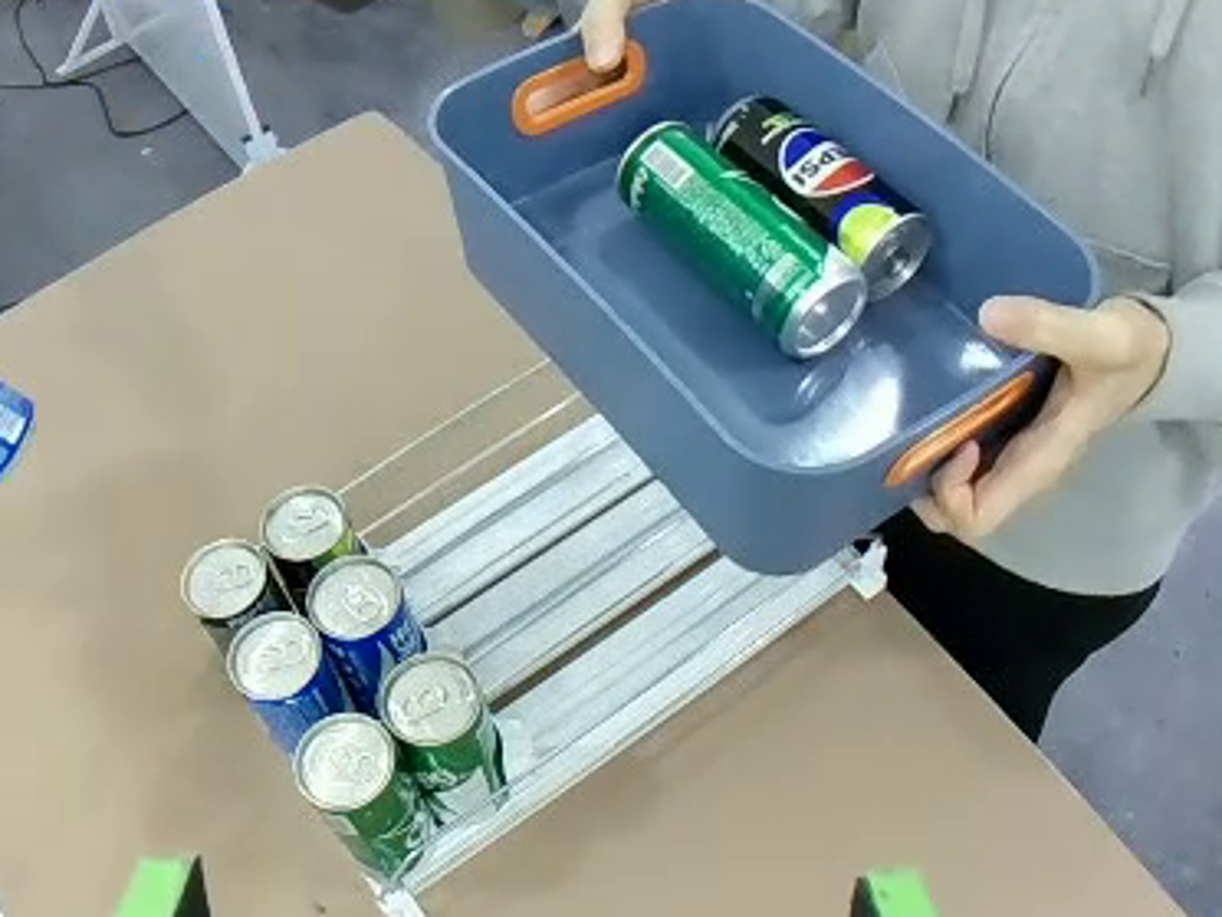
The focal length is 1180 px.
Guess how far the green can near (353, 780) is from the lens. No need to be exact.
The camera is 58cm from the green can near (353, 780).
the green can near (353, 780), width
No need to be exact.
Just about 5cm.
